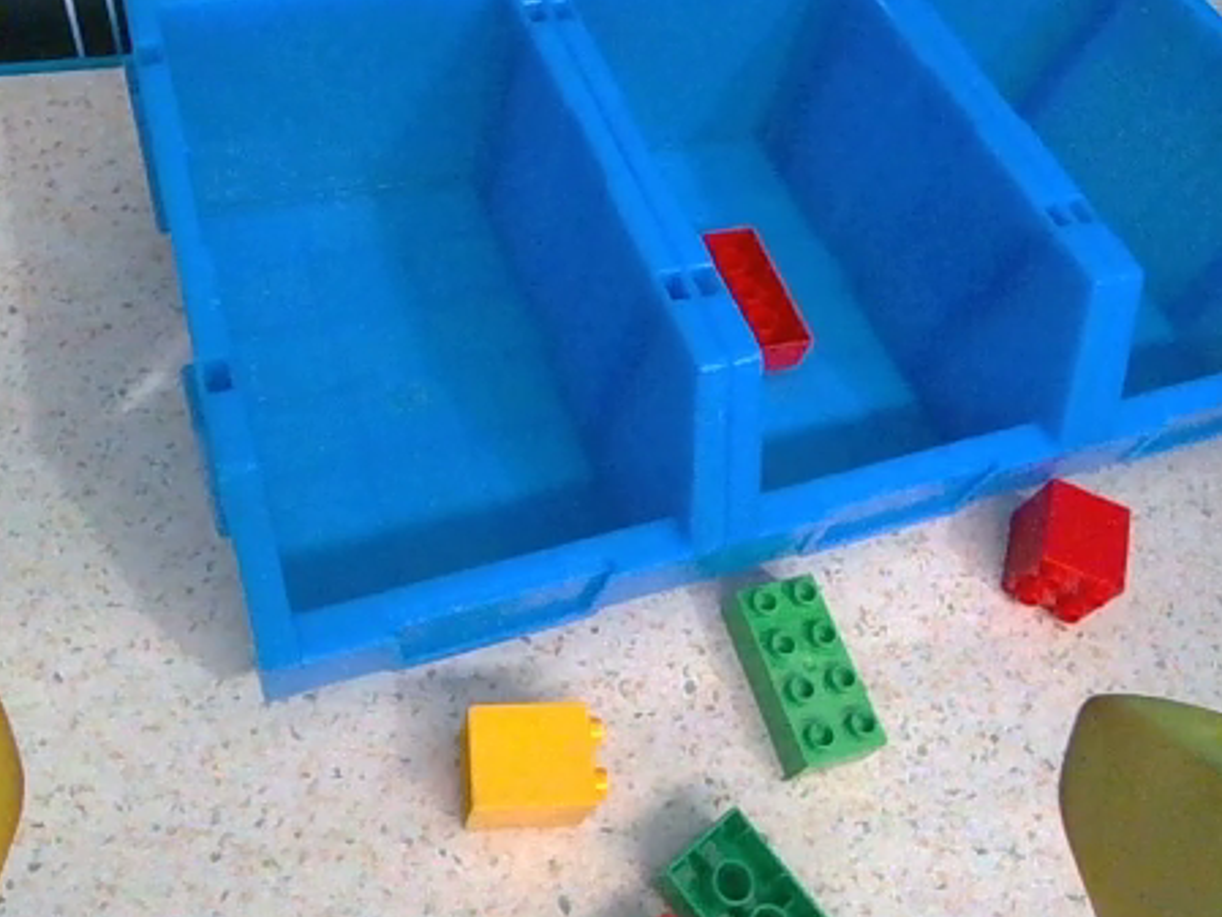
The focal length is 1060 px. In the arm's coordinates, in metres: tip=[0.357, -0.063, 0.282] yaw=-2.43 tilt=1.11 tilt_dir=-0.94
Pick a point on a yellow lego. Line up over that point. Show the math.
Yellow lego: at (534, 774)
Going straight down, the gripper lands: below the picture
Offset right in the picture ≈ 0.038 m
Offset up in the picture ≈ 0.064 m
Picture right, in the arm's axes = (cos(yaw), sin(yaw)) = (cos(-2.43), sin(-2.43)) = (-0.757, -0.653)
Picture up, in the arm's axes = (-sin(yaw), cos(yaw)) = (0.653, -0.757)
Move = offset right × picture right + offset up × picture up = 0.038 × (-0.757, -0.653) + 0.064 × (0.653, -0.757) = (0.013, -0.073) m
Goal = tip + move = (0.357, -0.063) + (0.013, -0.073) = (0.370, -0.136) m
Distance to move = √(0.013² + (-0.073)²) = 0.074 m
Lined up before the move (within 0.02 m)? 0.074 ≥ 0.02, so no
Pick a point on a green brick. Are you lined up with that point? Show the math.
Green brick: at (820, 717)
Going straight down, the gripper lands: below the picture
Offset right in the picture ≈ 0.137 m
Offset up in the picture ≈ 0.090 m
Picture right, in the arm's axes = (cos(yaw), sin(yaw)) = (cos(-2.43), sin(-2.43)) = (-0.757, -0.653)
Picture up, in the arm's axes = (-sin(yaw), cos(yaw)) = (0.653, -0.757)
Move = offset right × picture right + offset up × picture up = 0.137 × (-0.757, -0.653) + 0.090 × (0.653, -0.757) = (-0.045, -0.158) m
Goal = tip + move = (0.357, -0.063) + (-0.045, -0.158) = (0.312, -0.221) m
Distance to move = √((-0.045)² + (-0.158)²) = 0.164 m
Lined up (within 0.02 m)? 0.164 ≥ 0.02, so no
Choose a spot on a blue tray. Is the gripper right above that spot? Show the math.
Blue tray: at (1068, 235)
Going straight down, the gripper lands: below the picture
Offset right in the picture ≈ 0.213 m
Offset up in the picture ≈ 0.231 m
Picture right, in the arm's axes = (cos(yaw), sin(yaw)) = (cos(-2.43), sin(-2.43)) = (-0.757, -0.653)
Picture up, in the arm's axes = (-sin(yaw), cos(yaw)) = (0.653, -0.757)
Move = offset right × picture right + offset up × picture up = 0.213 × (-0.757, -0.653) + 0.231 × (0.653, -0.757) = (-0.010, -0.314) m
Goal = tip + move = (0.357, -0.063) + (-0.010, -0.314) = (0.347, -0.377) m
Distance to move = √((-0.010)² + (-0.314)²) = 0.314 m
Lined up (within 0.02 m)? 0.314 ≥ 0.02, so no
